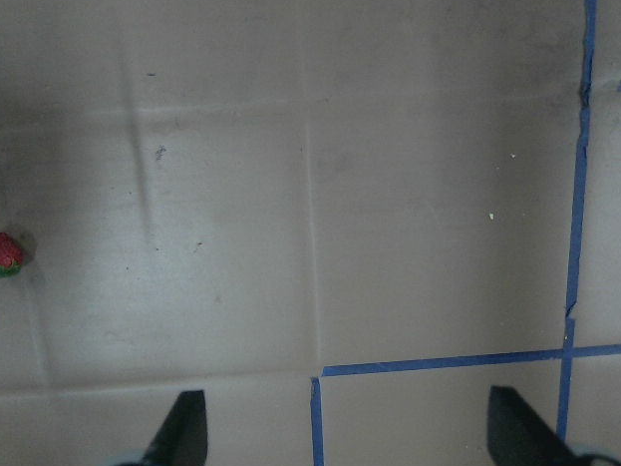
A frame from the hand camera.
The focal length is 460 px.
1. Could you estimate how far the surface at 305,349 is from the camera? Report lengths in mm.
roughly 407 millimeters
2. I want to know how far the surface at 327,52 is from the camera. Report lengths in mm.
roughly 354 millimeters
3. What's the camera's distance to the surface at 183,35? Report lengths in mm.
roughly 348 millimeters
4. Checking: how far is the surface at 176,441 from my camera right now? Report lengths in mm.
roughly 116 millimeters
5. The surface at 327,349 is further than the surface at 105,23 by how much? Report lengths in mm.
roughly 64 millimeters
6. Estimate the distance between the camera and the surface at 70,121. Report lengths in mm.
roughly 359 millimeters
7. How long would a straight line from the surface at 183,35 to the surface at 327,52 be? Report lengths in mm.
roughly 109 millimeters
